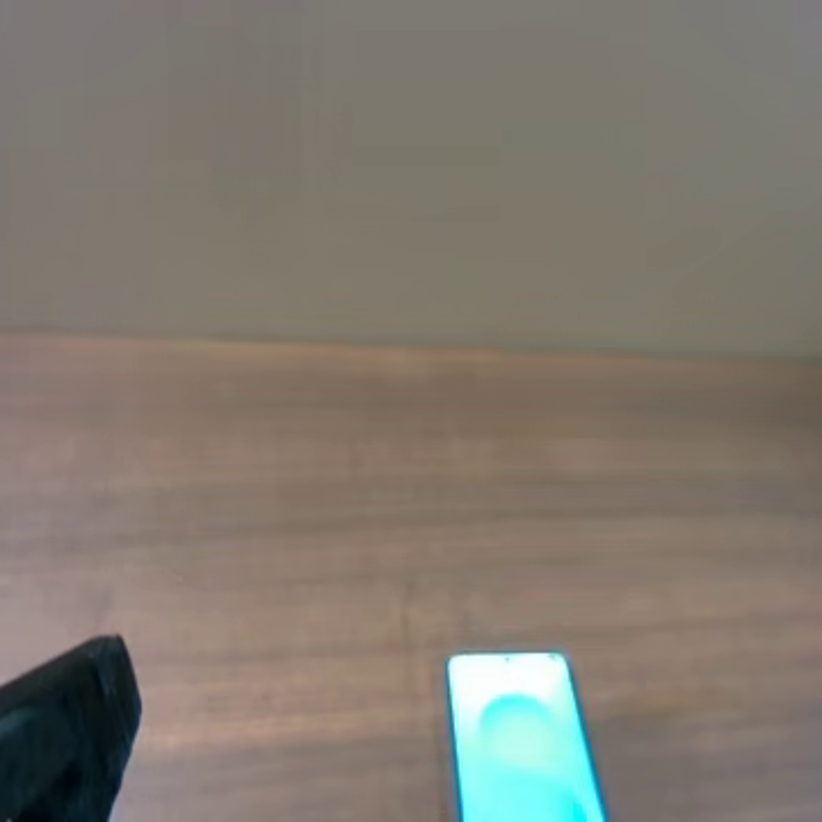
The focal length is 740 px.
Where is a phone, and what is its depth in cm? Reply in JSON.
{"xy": [524, 752], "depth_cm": 37.0}
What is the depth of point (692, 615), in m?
0.47
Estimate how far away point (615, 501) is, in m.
0.56
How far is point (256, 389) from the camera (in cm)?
59.7
